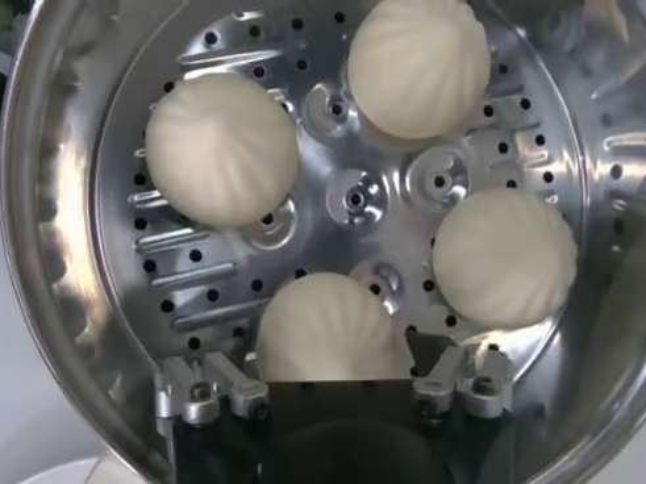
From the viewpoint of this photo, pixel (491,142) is twenty-five centimetres away.
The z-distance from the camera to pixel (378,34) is twenty-two centimetres.
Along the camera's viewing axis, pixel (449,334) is twenty-five centimetres out.
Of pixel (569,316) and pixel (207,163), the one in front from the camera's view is pixel (207,163).
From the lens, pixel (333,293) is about twenty-four centimetres away.
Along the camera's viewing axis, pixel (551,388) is twenty-two centimetres out.
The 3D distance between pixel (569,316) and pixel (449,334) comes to seven centimetres.
